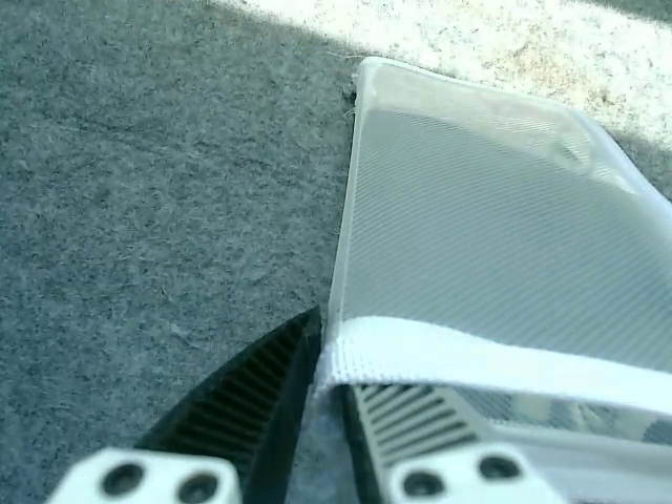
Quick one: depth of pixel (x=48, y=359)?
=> Approx. 10.0 inches.
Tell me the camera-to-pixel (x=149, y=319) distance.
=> Approx. 10.2 inches.
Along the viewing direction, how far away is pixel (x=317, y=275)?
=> Approx. 10.4 inches.
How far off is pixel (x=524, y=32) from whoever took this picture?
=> Approx. 11.0 inches.
